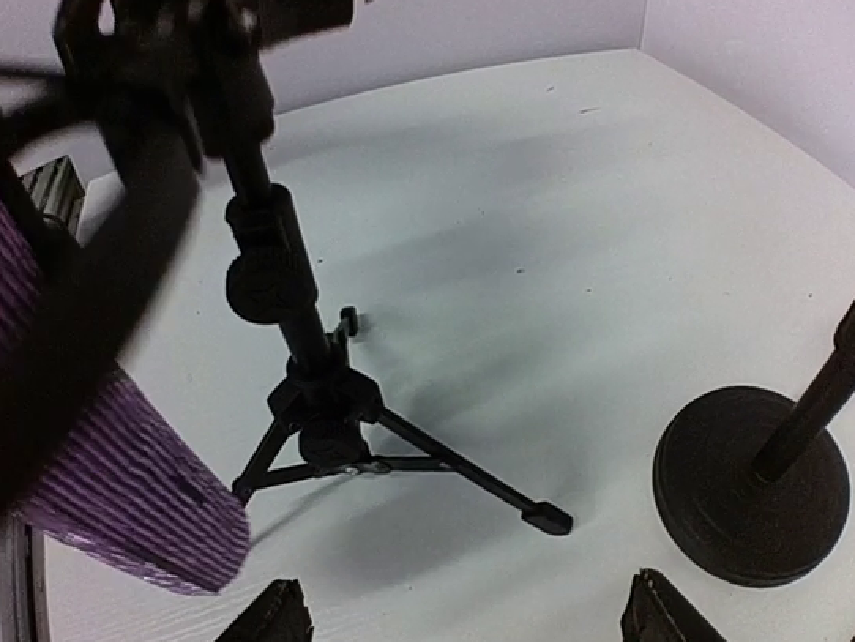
Left of the end effector or right of it, where's the small tripod stand at (324, 410)? Answer: left
How far does the hand have to reach forward to get level with the small tripod stand at (324, 410) (centimeters)? Just the number. Answer: 10.2
